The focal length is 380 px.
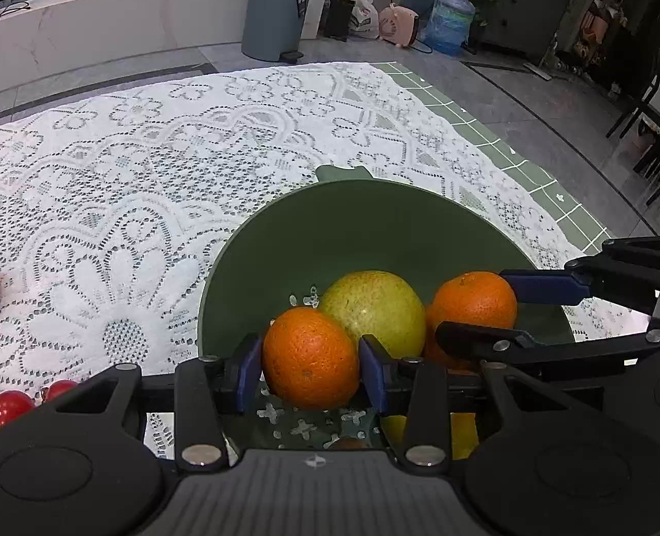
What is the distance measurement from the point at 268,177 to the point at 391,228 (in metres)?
0.137

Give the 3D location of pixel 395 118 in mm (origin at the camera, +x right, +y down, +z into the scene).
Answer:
(83, -186, 447)

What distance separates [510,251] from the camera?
0.219 meters

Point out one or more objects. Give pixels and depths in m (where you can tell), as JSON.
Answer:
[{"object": "white lace cloth", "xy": [109, 199]}, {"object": "green bowl", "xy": [293, 239], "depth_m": 0.207}]

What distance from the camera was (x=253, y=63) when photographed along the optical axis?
1359 mm

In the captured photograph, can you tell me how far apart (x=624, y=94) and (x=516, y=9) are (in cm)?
264.9

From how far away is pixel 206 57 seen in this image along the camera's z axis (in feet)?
4.358

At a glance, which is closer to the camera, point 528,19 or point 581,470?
point 581,470

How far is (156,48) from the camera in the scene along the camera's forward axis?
4.157 feet

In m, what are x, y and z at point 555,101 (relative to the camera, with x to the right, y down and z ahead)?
(1.630, -1.167, 2.188)

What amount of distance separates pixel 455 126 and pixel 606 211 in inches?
54.67

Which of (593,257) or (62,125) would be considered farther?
(62,125)

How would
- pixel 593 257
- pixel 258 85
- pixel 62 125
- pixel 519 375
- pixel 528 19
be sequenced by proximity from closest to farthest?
1. pixel 519 375
2. pixel 593 257
3. pixel 62 125
4. pixel 258 85
5. pixel 528 19

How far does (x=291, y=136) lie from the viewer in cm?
37.0

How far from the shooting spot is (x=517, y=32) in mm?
2273

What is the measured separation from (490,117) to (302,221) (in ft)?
5.578

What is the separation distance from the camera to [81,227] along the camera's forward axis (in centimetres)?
24.4

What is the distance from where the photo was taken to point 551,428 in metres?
0.062
